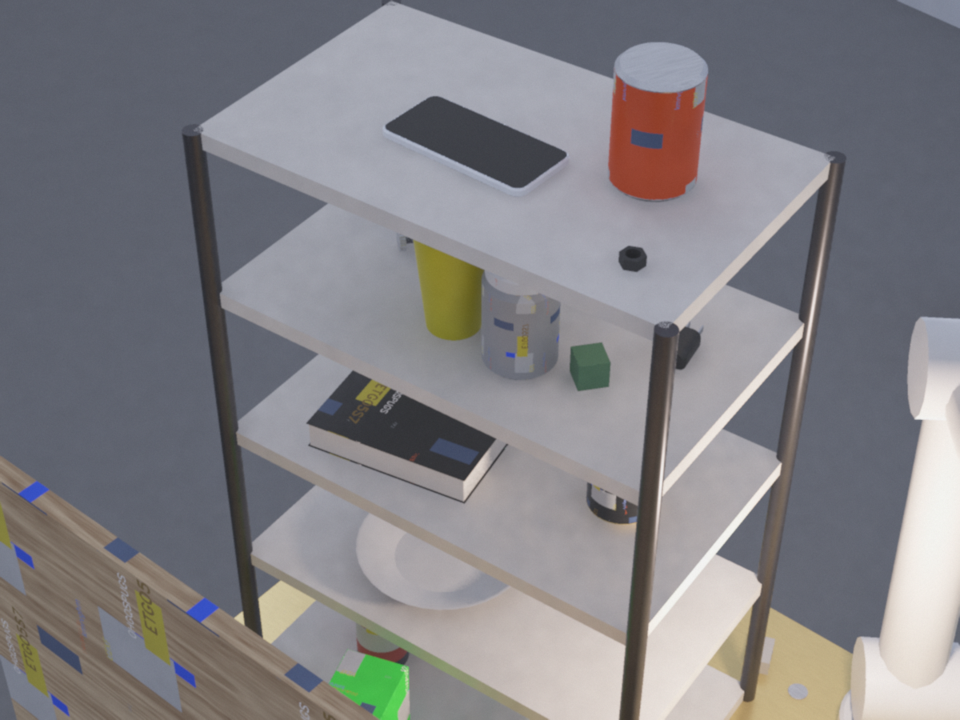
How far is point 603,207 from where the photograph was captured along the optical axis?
1388mm

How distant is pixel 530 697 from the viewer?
1.663 metres

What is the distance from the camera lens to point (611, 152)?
1.392 meters

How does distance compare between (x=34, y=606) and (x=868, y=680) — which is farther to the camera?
(x=868, y=680)

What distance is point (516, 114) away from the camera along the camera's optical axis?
149.6cm

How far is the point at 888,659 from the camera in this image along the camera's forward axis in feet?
5.758

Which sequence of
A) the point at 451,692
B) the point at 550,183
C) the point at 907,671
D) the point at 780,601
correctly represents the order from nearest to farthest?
the point at 550,183 → the point at 907,671 → the point at 451,692 → the point at 780,601

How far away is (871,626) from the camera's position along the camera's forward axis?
2.974 meters

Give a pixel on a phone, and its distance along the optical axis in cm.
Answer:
(477, 146), 144.2 cm

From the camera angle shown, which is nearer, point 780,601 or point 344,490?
point 344,490

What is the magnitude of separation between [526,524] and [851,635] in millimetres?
1520

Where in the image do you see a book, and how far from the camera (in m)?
[402,438], 1.644 m

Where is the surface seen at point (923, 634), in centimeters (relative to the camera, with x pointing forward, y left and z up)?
(171.3, -44.5, -27.5)

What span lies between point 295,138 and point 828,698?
2.956 feet

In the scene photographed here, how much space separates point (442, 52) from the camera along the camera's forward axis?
5.175 feet

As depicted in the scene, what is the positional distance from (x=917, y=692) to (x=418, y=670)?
21.31 inches

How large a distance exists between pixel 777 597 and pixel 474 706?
1.270m

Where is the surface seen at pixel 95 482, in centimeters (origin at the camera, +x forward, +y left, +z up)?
(323.9, 72.8, -23.3)

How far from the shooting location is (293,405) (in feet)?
5.662
